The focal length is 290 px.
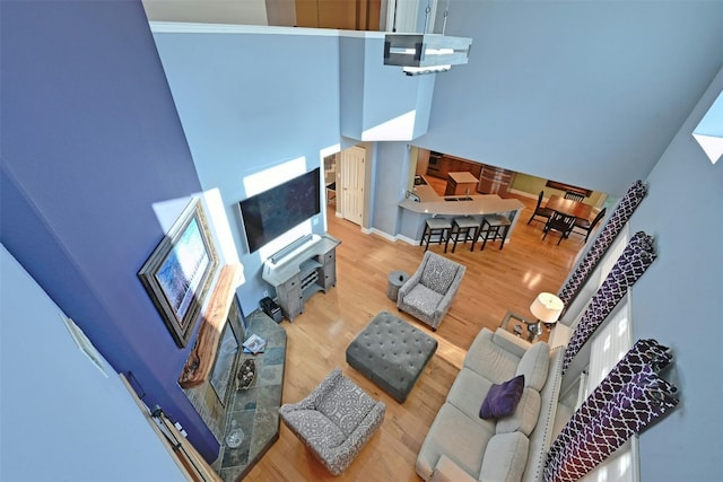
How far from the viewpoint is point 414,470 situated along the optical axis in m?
3.06

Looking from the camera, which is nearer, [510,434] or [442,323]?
[510,434]

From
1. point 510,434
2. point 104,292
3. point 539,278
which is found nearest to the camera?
point 104,292

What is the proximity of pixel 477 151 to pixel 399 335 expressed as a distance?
3296 mm

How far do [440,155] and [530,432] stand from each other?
8748 millimetres

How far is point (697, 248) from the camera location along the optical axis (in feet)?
6.18

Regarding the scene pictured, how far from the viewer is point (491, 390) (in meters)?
3.24

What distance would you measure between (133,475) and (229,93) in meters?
3.14

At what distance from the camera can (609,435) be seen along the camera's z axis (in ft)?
5.99

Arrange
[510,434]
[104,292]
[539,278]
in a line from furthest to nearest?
[539,278]
[510,434]
[104,292]

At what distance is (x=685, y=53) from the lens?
123 inches

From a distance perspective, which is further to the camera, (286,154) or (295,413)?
(286,154)

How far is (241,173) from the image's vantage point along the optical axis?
11.4 feet

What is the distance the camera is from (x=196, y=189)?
280 centimetres

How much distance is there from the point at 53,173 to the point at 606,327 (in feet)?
14.3

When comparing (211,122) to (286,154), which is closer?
(211,122)

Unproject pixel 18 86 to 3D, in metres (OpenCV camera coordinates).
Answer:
(-1.41, -0.64, 1.18)

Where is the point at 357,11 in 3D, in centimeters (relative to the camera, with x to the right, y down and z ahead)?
(-5, -309, 386)

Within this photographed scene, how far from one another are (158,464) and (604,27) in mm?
5694

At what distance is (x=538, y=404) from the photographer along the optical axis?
2.88 m

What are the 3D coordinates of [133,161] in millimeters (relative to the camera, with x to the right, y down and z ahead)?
(-1467, -509, 1847)

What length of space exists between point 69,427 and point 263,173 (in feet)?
10.4

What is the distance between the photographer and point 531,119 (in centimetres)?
420
